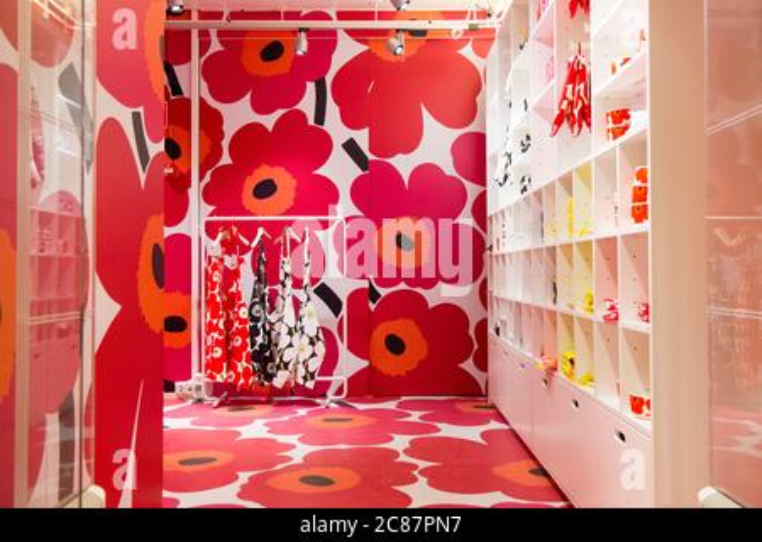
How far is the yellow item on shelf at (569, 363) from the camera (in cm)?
296.5
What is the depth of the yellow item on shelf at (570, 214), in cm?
295.9
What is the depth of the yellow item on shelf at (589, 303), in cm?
271.6
